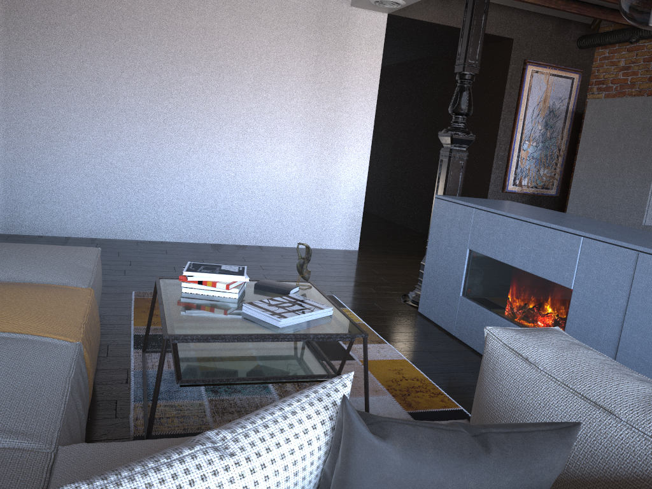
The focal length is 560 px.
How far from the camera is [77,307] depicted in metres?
2.21

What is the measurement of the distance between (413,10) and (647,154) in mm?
2602

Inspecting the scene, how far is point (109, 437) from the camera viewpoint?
6.58ft

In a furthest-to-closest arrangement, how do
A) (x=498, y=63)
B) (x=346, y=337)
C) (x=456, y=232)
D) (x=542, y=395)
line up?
(x=498, y=63) → (x=456, y=232) → (x=346, y=337) → (x=542, y=395)

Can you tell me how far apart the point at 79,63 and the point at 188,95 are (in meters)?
0.94

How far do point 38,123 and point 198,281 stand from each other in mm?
3344

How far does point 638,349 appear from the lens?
226cm

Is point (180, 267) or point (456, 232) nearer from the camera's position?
point (456, 232)

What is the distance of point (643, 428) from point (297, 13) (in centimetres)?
503

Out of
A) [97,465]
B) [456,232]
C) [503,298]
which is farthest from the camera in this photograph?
[456,232]

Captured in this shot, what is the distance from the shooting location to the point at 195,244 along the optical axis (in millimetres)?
5413

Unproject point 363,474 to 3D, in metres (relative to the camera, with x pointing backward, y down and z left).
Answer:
(-0.75, 0.30, -0.05)

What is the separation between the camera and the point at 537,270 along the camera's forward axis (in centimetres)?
283

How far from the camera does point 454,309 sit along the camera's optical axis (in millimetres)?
3534

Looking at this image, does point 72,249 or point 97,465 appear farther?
point 72,249

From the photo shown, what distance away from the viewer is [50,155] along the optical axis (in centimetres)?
495

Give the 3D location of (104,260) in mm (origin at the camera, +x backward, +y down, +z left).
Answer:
(-4437, 99, 1739)

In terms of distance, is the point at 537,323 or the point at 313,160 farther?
the point at 313,160

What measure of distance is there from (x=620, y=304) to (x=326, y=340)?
125 centimetres

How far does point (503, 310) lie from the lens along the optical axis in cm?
310

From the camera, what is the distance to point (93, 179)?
5.10 metres

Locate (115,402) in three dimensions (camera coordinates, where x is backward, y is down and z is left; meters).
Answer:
(-2.26, 0.62, 0.84)

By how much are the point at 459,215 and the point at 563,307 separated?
102 centimetres
